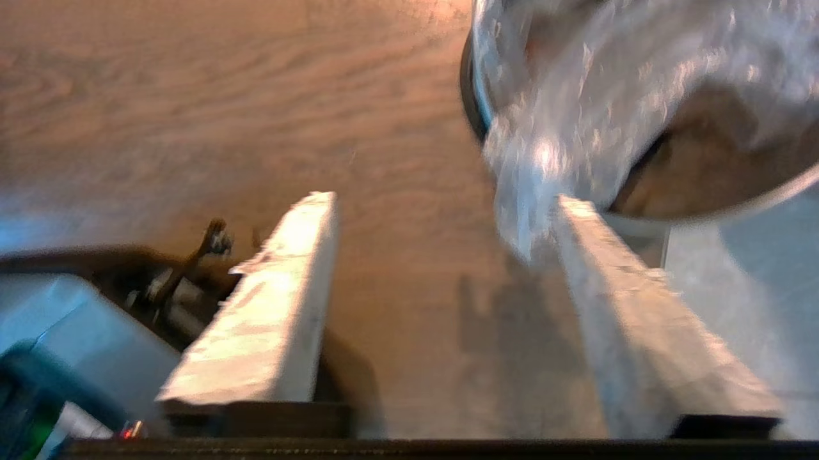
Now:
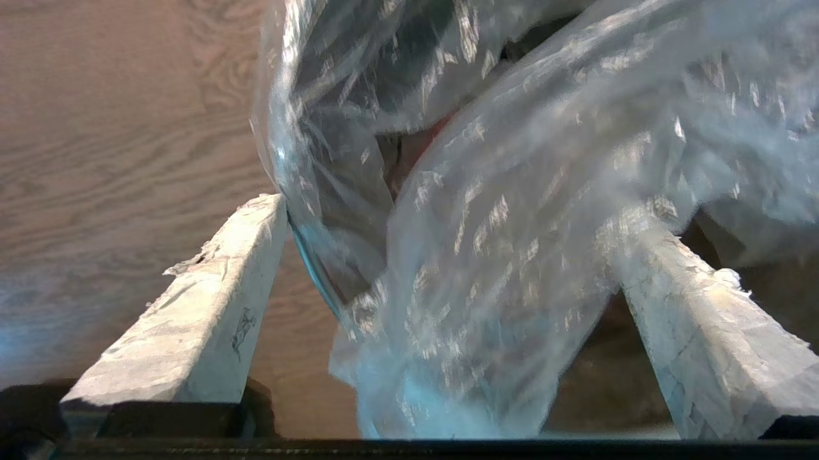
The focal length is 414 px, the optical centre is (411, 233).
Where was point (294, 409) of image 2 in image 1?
[340, 302]
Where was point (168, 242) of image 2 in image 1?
[255, 140]
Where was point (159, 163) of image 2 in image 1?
[260, 68]
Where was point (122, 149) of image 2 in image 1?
[229, 51]
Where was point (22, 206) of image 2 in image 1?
[134, 92]
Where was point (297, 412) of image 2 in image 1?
[342, 305]
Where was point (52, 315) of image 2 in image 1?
[143, 193]
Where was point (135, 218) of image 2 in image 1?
[231, 115]
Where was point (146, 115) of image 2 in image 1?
[255, 24]
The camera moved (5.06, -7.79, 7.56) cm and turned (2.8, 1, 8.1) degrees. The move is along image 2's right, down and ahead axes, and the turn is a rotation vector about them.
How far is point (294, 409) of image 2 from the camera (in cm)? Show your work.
Match in image 1: (340, 302)
Lens distortion: small
With the camera's turn undone = (340, 302) rotated by (-2.8, -1, -8.1) degrees = (344, 333)
Shift in y = 333 − 409 = -76 px
Pixels from centre = 333 − 233 = 100 px
Depth = (focal length × move down − pixels from centre × move ahead) ÷ shift = (414 × (-7.79) − 100 × 7.56) ÷ (-76) = (-3225.06 − 756) ÷ (-76) = -3981.06 ÷ (-76) = 52.4 cm
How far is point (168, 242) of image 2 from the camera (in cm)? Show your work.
Match in image 1: (255, 140)
Lens distortion: small
With the camera's turn undone = (255, 140) rotated by (-2.8, -1, -8.1) degrees = (238, 184)
Shift in x = 238 − 168 = 70 px
Pixels from centre = 238 − 411 = -173 px
Depth = (focal length × move right − pixels from centre × move ahead) ÷ shift = (414 × 5.06 − (-173) × 7.56) ÷ 70 = (2094.84 − (-1307.88)) ÷ 70 = 3402.72 ÷ 70 = 48.6 cm
